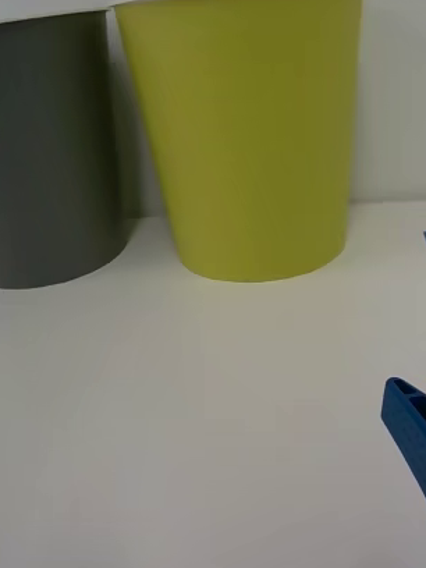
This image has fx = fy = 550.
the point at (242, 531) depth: 25.2 centimeters
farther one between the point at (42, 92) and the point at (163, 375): the point at (42, 92)
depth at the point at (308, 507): 26.0 centimeters
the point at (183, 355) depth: 37.8 centimeters
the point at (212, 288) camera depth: 46.2 centimeters
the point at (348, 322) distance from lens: 39.3 centimeters
